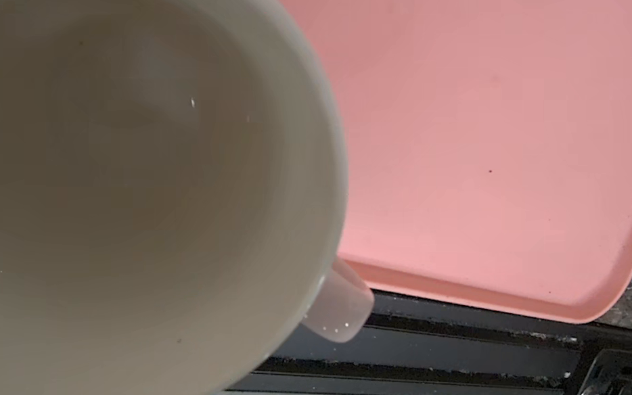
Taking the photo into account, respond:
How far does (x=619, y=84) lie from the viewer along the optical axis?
0.252 m

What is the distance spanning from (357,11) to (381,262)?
110mm

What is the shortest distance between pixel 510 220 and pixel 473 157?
0.048 metres

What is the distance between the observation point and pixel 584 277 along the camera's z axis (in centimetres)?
29.0

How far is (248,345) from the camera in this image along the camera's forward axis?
0.094m

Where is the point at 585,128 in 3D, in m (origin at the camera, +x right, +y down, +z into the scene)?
(0.150, -0.036, 0.251)

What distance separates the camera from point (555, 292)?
28.4 centimetres

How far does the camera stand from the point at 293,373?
8.84 inches

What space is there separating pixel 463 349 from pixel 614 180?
5.22 inches

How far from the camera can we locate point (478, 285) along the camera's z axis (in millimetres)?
256

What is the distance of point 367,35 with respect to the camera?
0.189m

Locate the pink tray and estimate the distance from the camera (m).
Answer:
(556,42), 0.227 m

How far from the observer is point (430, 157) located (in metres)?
0.218

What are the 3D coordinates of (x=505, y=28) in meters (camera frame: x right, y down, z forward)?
(0.089, -0.074, 0.213)

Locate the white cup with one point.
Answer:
(57,163)

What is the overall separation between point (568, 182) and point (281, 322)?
0.745ft

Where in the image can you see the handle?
(338, 306)

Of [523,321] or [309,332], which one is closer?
[309,332]

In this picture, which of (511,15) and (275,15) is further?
(511,15)

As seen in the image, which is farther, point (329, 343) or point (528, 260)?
point (528, 260)
